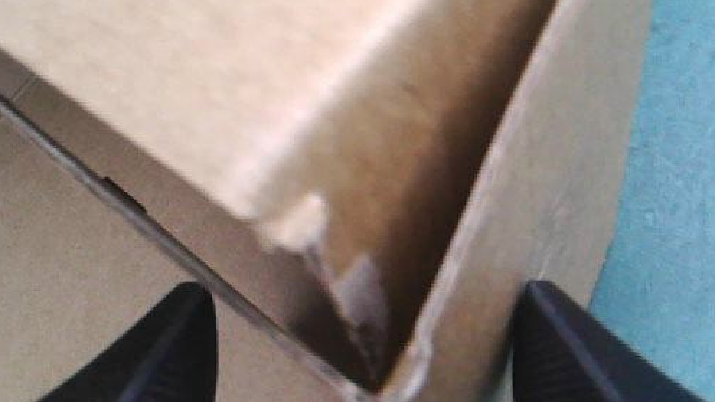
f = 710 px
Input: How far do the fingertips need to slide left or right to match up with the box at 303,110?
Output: The left-right offset of the box at 303,110 with respect to the end effector is 0.6 cm to the left.
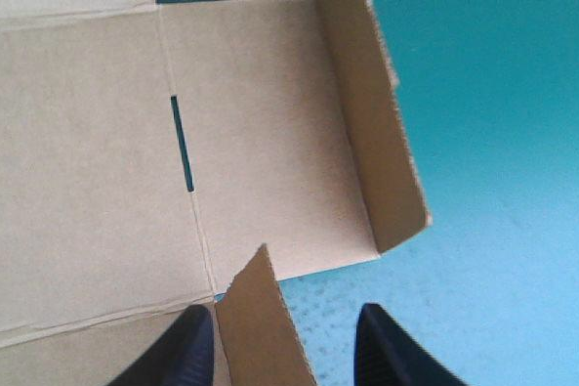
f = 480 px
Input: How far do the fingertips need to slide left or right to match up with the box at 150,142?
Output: The left-right offset of the box at 150,142 with respect to the end effector is 7.4 cm to the left.
